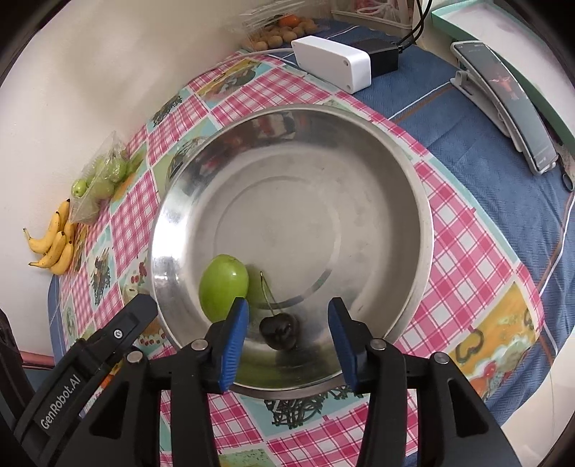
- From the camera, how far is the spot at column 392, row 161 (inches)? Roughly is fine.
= 5
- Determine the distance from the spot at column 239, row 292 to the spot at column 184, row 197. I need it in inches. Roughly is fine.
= 5
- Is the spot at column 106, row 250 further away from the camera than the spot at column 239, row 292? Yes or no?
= yes
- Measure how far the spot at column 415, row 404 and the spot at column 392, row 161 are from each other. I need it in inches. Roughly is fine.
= 7
